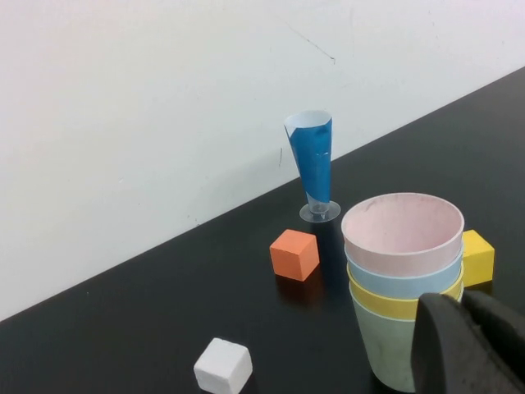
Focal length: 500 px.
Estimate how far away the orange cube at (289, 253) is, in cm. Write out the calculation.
Real span ≈ 5.4 cm
Edges: (270, 249), (319, 260)
Apparent span = √((319 − 270)² + (260 − 249)²) = 50 px
Depth = focal length × real span ÷ apparent span = 500 × 5.4 ÷ 50 = 54.0 cm
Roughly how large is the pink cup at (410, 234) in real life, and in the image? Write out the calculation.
Real span ≈ 7.2 cm
Edges: (344, 234), (461, 234)
Apparent span = 461 − 344 = 117 px
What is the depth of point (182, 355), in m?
0.448
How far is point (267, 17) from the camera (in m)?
0.597
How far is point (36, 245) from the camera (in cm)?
54.0
